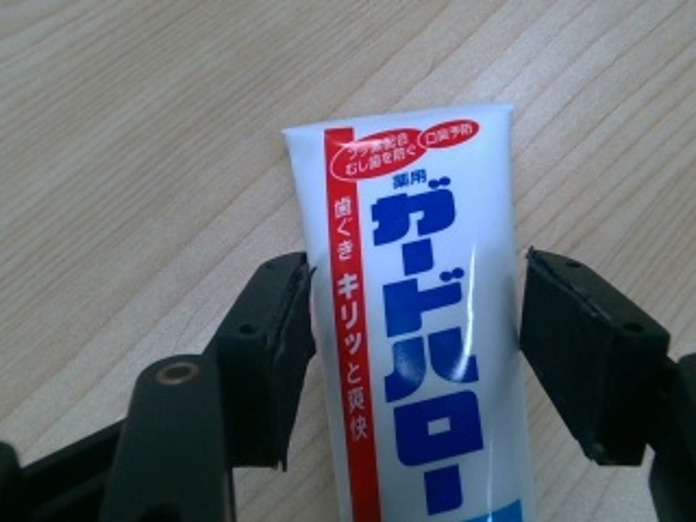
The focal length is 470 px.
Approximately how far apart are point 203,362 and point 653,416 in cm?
6.8

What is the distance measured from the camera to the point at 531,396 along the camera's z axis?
0.409ft

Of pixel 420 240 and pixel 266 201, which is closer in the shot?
pixel 420 240

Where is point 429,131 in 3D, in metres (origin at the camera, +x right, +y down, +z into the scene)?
(0.020, -0.032, 0.116)

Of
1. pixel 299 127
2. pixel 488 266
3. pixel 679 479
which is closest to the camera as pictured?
pixel 679 479

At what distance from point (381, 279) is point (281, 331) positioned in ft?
0.130

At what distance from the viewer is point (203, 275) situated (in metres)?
0.136

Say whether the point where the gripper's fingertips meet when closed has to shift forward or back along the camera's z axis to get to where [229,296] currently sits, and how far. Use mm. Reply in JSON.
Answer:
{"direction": "forward", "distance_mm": 21}

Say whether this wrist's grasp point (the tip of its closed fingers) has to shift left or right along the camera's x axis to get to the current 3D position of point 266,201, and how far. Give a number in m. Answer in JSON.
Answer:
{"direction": "left", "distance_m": 0.038}

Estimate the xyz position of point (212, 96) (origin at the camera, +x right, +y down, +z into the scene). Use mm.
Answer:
(-40, -49, 142)

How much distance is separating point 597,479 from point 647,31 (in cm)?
12.8

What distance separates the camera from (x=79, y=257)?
139mm

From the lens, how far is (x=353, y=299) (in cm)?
10.4

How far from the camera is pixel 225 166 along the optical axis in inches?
5.48

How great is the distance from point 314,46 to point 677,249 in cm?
11.9

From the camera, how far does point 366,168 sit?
0.379 ft

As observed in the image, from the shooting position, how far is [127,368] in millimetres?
134

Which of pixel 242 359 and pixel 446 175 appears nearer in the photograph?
pixel 242 359

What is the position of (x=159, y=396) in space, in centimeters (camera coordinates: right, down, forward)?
(-2.5, 1.8, 6.3)

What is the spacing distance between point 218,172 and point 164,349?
0.172 ft

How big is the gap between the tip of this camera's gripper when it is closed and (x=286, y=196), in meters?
0.048

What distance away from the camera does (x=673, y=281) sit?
126 millimetres

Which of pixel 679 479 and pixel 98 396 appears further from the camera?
pixel 98 396

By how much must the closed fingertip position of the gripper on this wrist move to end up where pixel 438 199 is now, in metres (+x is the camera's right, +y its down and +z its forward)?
(0.007, -0.022, 0.000)

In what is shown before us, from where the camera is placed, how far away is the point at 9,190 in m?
0.144

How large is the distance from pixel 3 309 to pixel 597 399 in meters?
0.154

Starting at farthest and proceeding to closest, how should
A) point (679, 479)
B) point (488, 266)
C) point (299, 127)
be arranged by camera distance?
point (299, 127) → point (488, 266) → point (679, 479)
